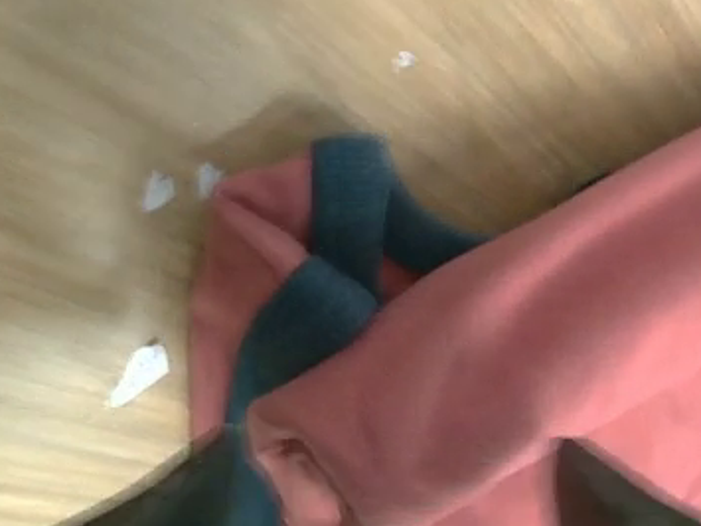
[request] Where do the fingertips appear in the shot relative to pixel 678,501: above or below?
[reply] above
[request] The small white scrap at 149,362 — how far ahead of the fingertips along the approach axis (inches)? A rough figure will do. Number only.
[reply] 1
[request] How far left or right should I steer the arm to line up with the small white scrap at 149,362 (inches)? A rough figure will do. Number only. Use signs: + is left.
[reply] +2
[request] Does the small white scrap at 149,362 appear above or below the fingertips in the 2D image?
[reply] above
